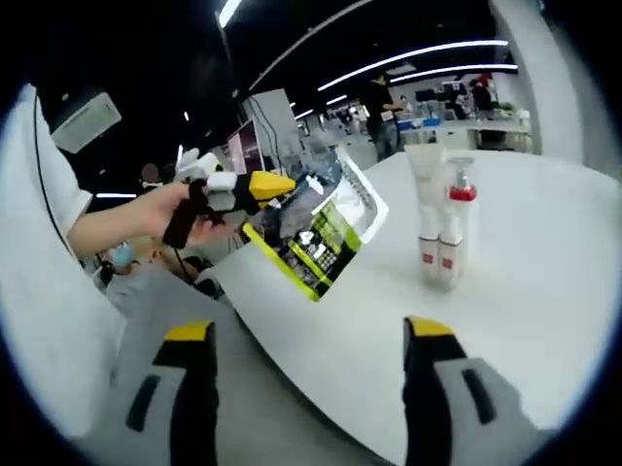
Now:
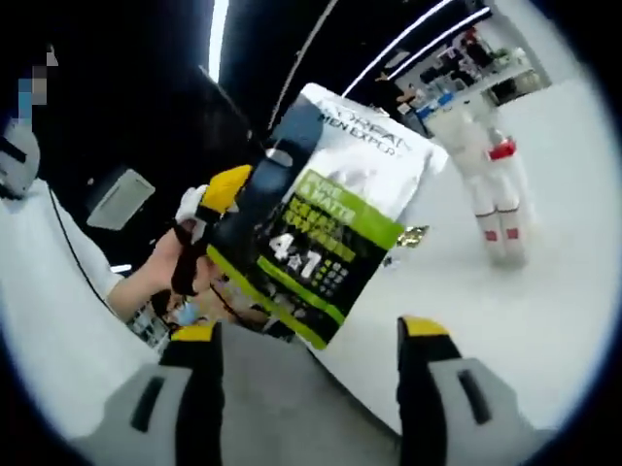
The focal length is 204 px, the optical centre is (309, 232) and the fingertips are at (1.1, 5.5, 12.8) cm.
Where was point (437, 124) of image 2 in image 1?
[414, 152]
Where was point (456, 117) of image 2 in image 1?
[433, 153]
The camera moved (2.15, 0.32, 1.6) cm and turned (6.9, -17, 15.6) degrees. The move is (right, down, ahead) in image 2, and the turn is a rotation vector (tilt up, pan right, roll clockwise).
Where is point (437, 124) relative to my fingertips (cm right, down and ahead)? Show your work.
Same point in image 1: (414, 152)
Lens distortion: too large to triangulate
Depth by eye ≈ 18.2 cm
Right of the camera ≈ 15.3 cm
Down from the camera ≈ -12.8 cm
From the fingertips = (right, down, depth) - fingertips = (15.3, -12.8, 18.2) - (1.1, 5.5, 12.8) = (14.2, -18.3, 5.4) cm
Would closing now pinch that exact spot? no
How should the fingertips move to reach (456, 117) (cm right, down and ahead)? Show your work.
Same point in image 1: (433, 153)
Lens distortion: too large to triangulate
Depth by eye ≈ 15.7 cm
Right of the camera ≈ 16.5 cm
Down from the camera ≈ -12.8 cm
From the fingertips = (right, down, depth) - fingertips = (16.5, -12.8, 15.7) - (1.1, 5.5, 12.8) = (15.4, -18.3, 2.9) cm
Would closing now pinch that exact spot? no
